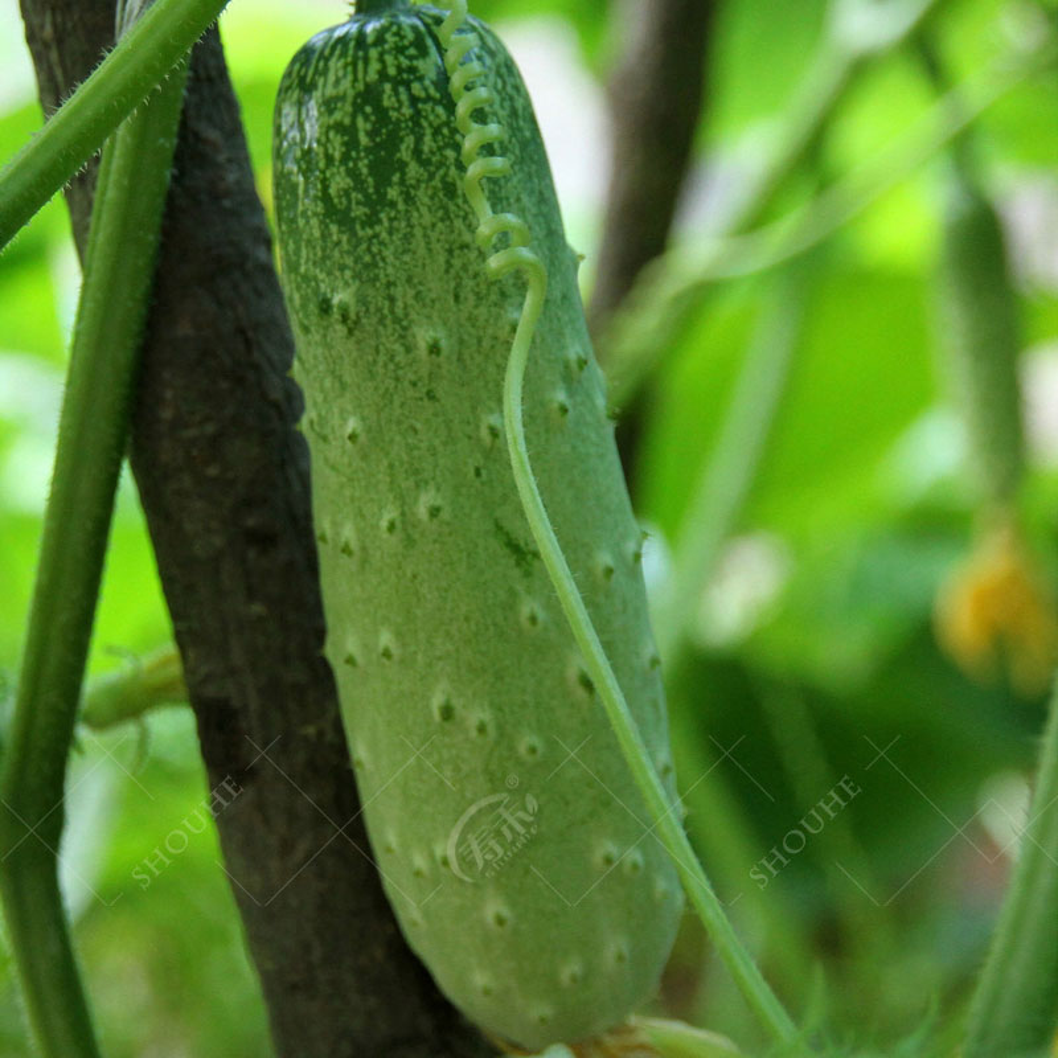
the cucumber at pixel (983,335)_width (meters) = 0.016
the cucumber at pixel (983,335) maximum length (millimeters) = 75
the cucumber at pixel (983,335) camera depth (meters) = 0.453
